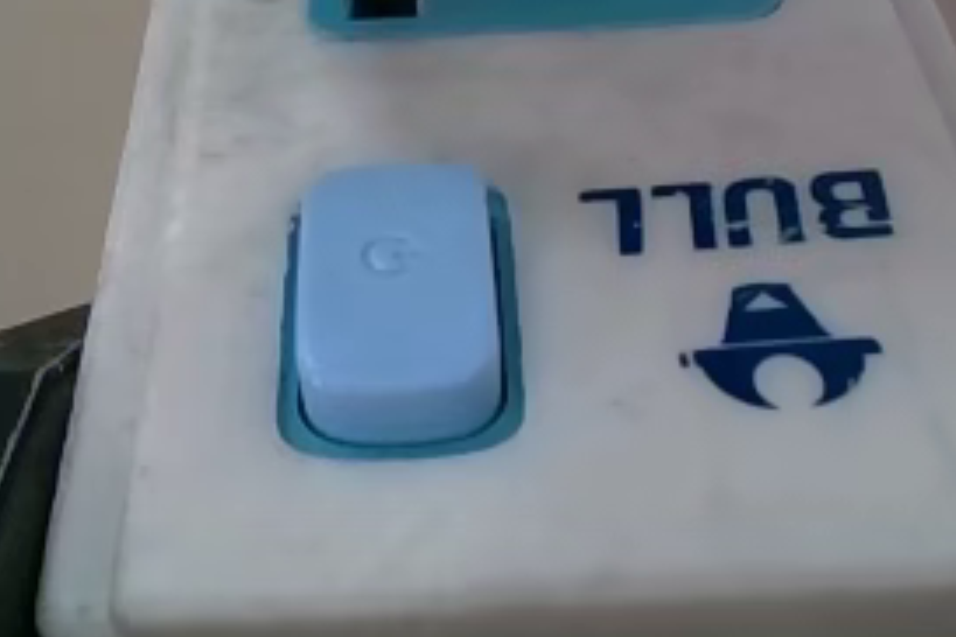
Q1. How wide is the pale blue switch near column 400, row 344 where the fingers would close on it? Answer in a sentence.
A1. To fit around the pale blue switch near column 400, row 344, the fingers should spread 0.01 metres.

